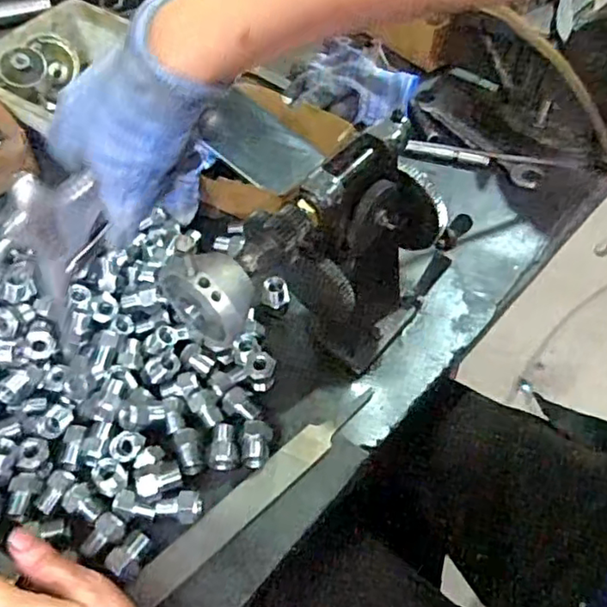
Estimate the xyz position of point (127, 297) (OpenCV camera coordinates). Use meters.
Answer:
(-0.143, -0.005, 0.494)

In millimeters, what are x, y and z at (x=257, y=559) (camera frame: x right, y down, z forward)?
(-31, 171, 407)

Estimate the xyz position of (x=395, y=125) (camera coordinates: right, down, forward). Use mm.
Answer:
(60, -117, 401)

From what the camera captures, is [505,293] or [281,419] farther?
[505,293]

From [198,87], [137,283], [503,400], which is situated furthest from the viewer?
[503,400]

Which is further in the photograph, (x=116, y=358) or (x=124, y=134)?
(x=116, y=358)

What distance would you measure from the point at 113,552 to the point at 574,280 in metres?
1.17

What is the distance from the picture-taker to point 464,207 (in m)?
0.59

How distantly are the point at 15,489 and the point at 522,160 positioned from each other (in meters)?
0.55

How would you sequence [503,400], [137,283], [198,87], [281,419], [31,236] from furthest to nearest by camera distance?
[503,400]
[137,283]
[281,419]
[31,236]
[198,87]

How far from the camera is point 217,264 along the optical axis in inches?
12.61

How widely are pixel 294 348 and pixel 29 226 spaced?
0.23 m

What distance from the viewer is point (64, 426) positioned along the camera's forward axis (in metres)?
0.45

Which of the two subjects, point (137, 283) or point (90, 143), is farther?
point (137, 283)

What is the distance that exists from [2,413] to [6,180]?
10.77 inches

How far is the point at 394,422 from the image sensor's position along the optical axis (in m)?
0.46

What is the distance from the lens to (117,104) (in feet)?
0.95

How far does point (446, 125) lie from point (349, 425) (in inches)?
15.07

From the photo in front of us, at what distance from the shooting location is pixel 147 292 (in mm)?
493

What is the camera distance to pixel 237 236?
1.828ft

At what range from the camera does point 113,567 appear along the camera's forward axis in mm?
381

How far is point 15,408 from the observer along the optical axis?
0.45 meters

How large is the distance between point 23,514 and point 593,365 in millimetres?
1107
